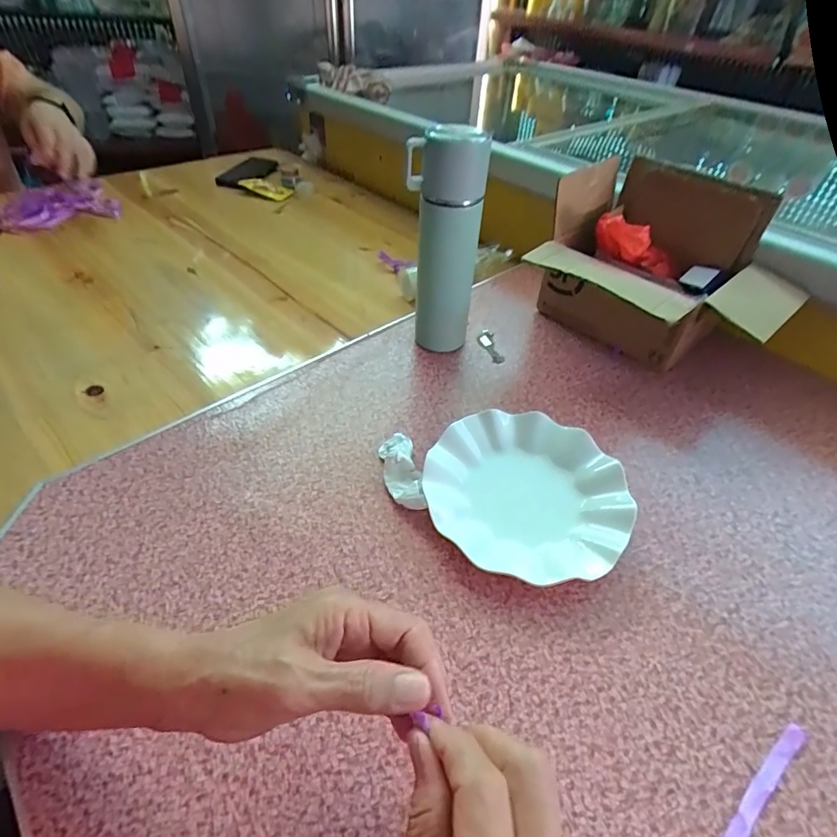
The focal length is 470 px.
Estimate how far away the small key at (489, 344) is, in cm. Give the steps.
Endpoints: (482, 330), (500, 364)
Actual span ≈ 5.1 cm
Apparent span = sqrt((500 - 482)^2 + (364 - 330)^2) = 38 px
Distance from the camera = focal length * actual span / apparent span = 470 * 5.1 / 38 = 63.1 cm
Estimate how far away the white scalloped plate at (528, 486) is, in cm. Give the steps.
Endpoints: (426, 501), (635, 501)
Actual span ≈ 19.4 cm
Apparent span = 635 - 426 = 209 px
Distance from the camera = focal length * actual span / apparent span = 470 * 19.4 / 209 = 43.6 cm
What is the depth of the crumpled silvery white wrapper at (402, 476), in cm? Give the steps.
Endpoints: (396, 432), (412, 510)
Actual span ≈ 7.6 cm
Apparent span = sqrt((412 - 396)^2 + (510 - 432)^2) = 80 px
Distance from the camera = focal length * actual span / apparent span = 470 * 7.6 / 80 = 44.6 cm
